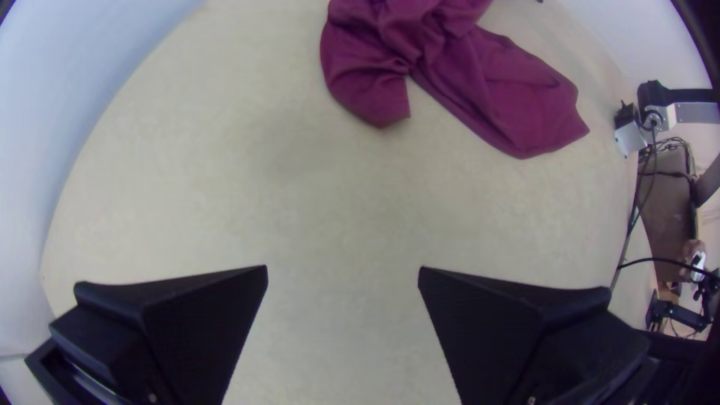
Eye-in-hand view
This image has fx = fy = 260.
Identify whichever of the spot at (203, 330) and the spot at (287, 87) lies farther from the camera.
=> The spot at (287, 87)
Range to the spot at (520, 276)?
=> 218 millimetres
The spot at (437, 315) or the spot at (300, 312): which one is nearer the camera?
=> The spot at (437, 315)
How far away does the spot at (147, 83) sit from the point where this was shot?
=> 254 millimetres
